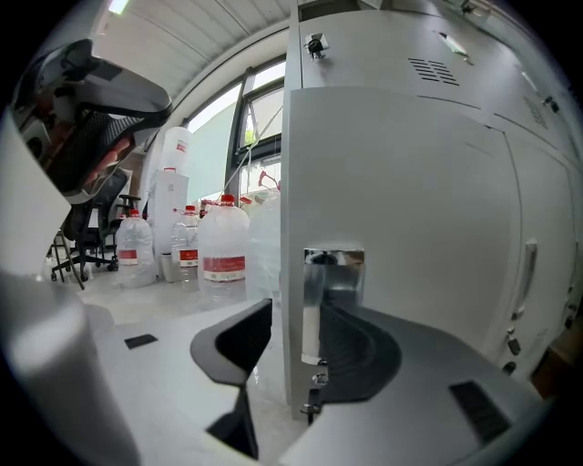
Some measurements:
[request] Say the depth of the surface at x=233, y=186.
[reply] 117.3cm
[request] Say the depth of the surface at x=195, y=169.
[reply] 157.0cm
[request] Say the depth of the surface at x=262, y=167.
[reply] 110.4cm
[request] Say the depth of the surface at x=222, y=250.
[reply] 48.9cm
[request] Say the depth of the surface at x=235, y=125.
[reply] 110.4cm
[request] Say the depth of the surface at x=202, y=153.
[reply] 150.3cm
